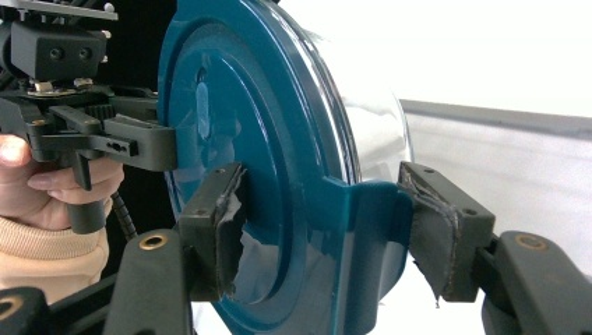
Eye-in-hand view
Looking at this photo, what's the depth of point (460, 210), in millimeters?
It's 67 millimeters away.
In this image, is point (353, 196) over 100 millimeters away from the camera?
No.
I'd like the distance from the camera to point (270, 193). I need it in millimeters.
Depth: 85 millimeters.
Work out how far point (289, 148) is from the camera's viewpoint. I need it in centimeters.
Point (289, 148) sits about 7.9 centimeters away.
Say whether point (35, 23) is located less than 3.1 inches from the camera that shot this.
No.
